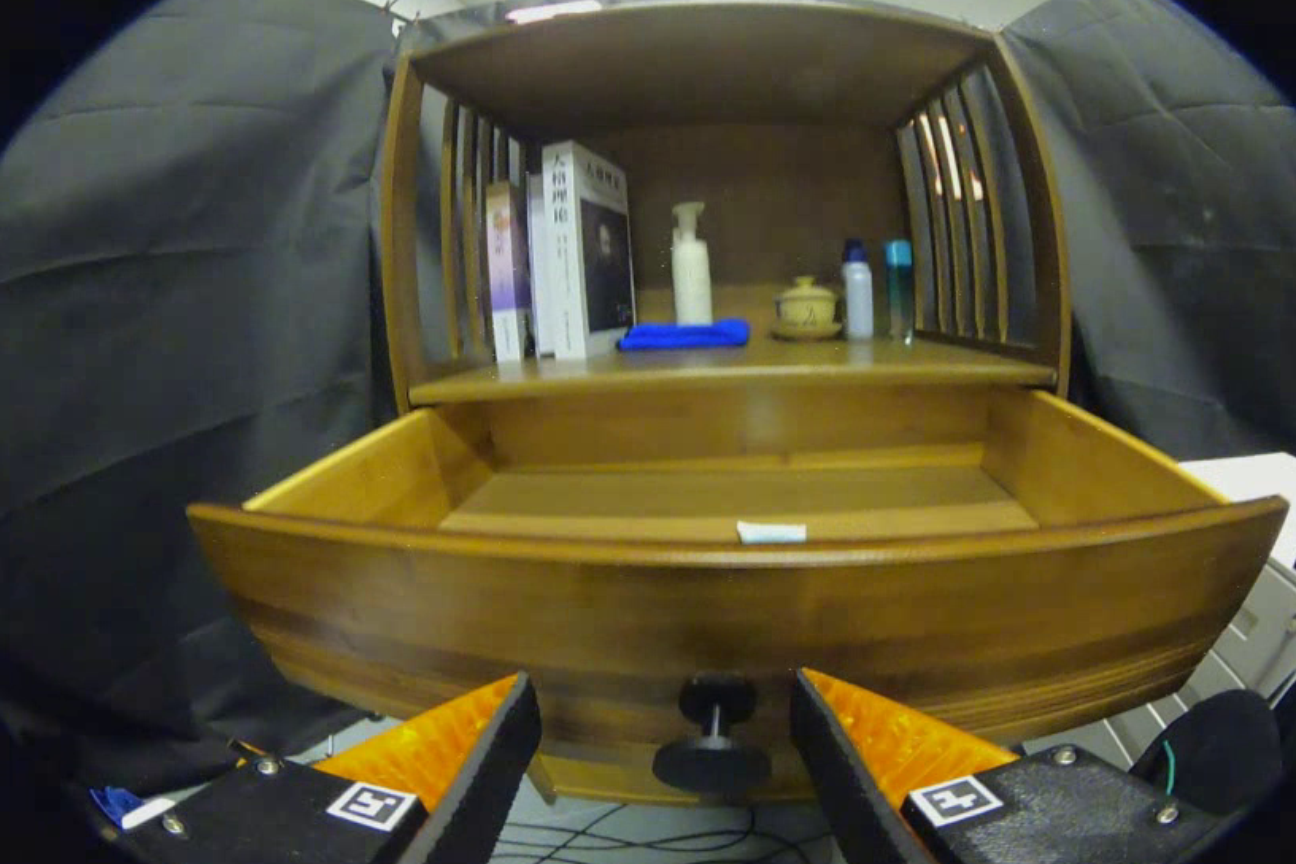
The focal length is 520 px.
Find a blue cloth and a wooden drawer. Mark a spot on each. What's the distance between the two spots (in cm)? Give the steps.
Blue cloth: at (726, 334), depth ≈ 53.3 cm
Wooden drawer: at (620, 477), depth ≈ 47.2 cm
Offset in the image plane ≈ 20.2 cm
Depth offset = 53.3 − 47.2 = 6.1 cm
Distance = √(offset in the image plane² + depth offset²) = √(20.2² + 6.1²) = 21.1 cm
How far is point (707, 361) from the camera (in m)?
0.42
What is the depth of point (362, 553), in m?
0.17
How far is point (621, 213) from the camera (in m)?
0.56
